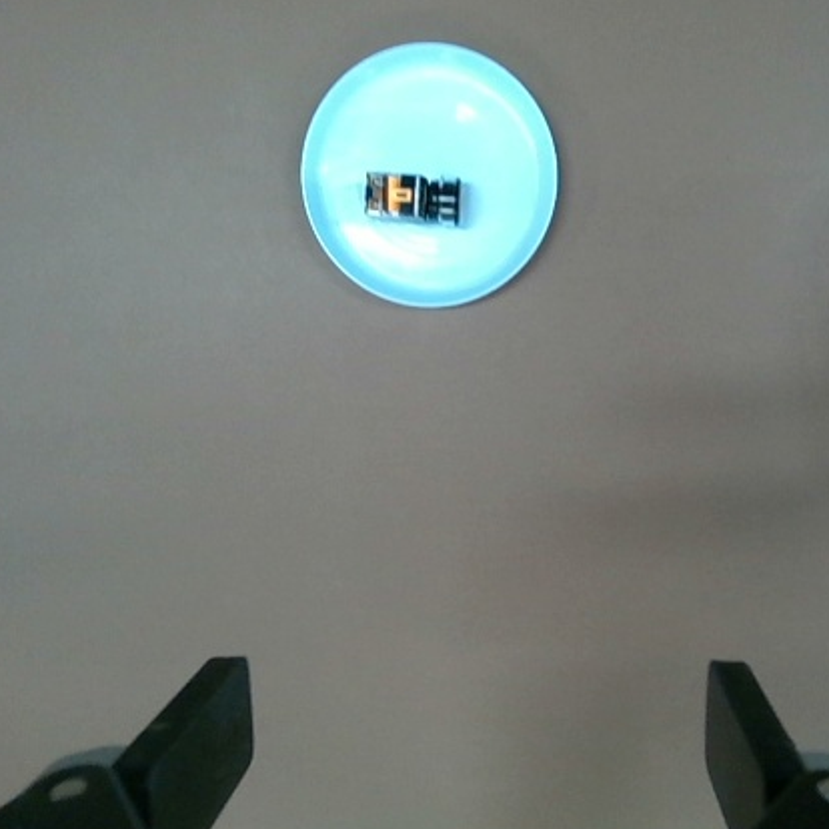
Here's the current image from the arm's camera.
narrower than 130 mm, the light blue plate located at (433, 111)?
nope
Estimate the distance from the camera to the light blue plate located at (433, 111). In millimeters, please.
570 mm
